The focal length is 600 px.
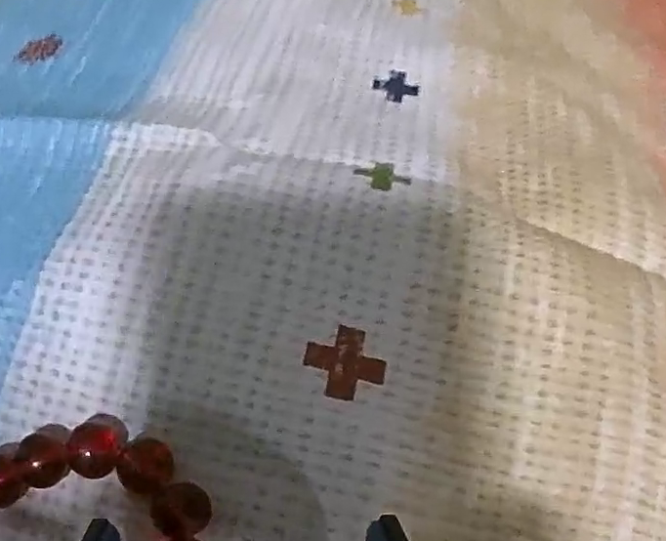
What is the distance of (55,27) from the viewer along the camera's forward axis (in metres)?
0.221

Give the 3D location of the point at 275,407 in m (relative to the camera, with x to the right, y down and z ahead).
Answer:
(-0.013, 0.032, 0.139)

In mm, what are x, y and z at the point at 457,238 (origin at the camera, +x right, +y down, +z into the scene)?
(36, -10, 170)

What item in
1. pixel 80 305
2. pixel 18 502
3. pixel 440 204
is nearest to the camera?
pixel 18 502

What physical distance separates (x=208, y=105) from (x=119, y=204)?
0.162ft

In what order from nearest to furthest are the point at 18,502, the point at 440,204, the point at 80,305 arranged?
1. the point at 18,502
2. the point at 80,305
3. the point at 440,204

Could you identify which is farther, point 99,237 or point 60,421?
point 99,237

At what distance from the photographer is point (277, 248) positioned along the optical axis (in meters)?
0.162

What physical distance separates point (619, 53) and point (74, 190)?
0.245m

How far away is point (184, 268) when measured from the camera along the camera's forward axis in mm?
157

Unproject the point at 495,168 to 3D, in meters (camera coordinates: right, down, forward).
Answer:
(0.053, -0.035, 0.192)

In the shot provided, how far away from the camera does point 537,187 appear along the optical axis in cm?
18.9

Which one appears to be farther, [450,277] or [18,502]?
[450,277]

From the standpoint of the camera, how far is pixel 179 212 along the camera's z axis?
0.547 feet

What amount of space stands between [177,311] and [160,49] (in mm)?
118

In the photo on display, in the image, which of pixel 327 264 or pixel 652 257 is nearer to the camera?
pixel 327 264

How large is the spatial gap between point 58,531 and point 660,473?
0.157m

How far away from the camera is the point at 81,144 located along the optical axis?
18.0cm

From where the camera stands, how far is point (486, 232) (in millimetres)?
172

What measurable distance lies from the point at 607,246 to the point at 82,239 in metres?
0.159

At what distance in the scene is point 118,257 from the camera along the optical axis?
0.157 meters

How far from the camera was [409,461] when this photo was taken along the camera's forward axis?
136mm

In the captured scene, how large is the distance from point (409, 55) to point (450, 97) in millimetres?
27
